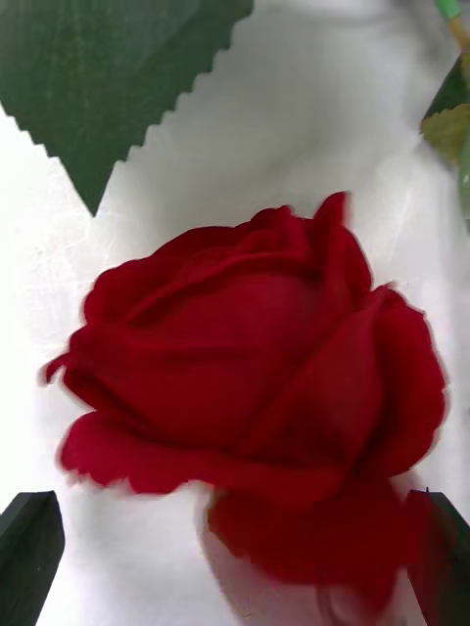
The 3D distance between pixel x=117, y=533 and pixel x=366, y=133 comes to 6.1 in.
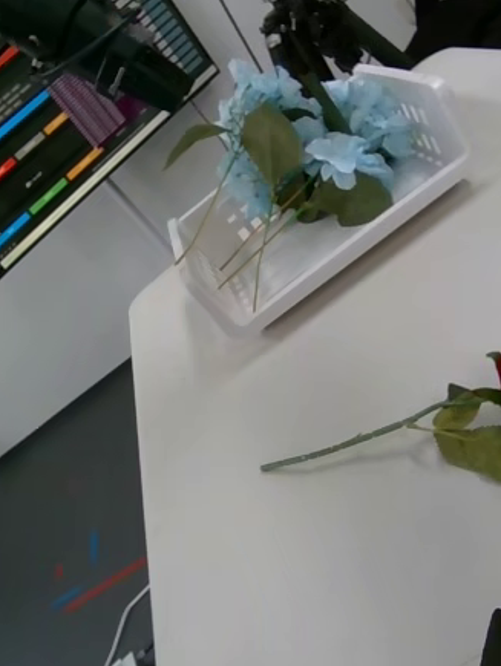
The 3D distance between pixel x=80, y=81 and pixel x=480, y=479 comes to 75.0 in.
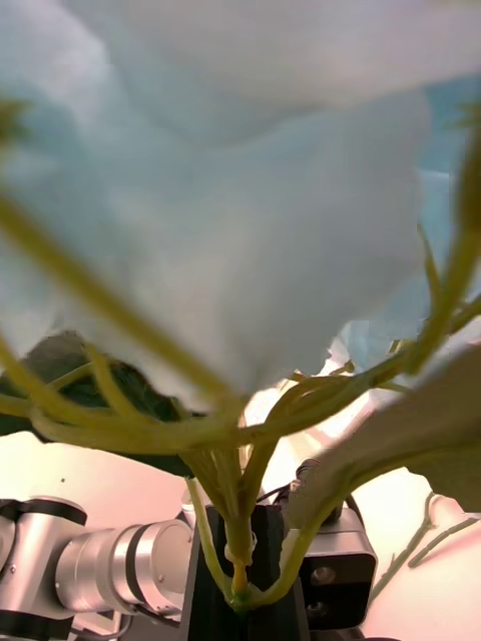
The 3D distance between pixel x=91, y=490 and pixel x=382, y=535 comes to 95.2 in.
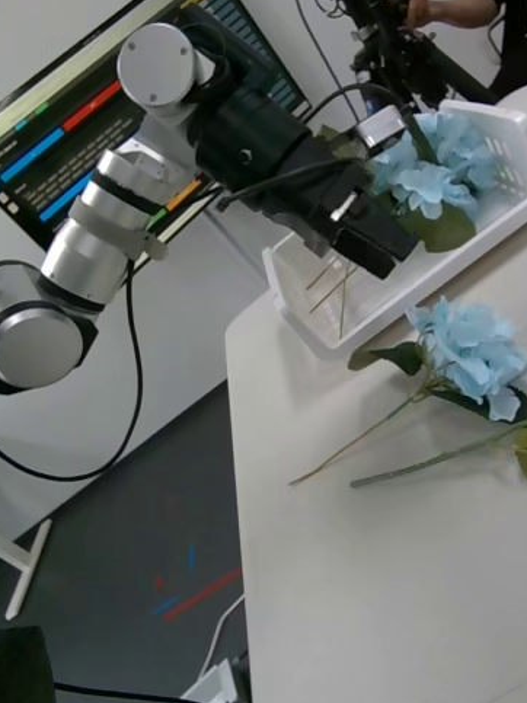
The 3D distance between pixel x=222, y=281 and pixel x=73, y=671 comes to 65.1 in.
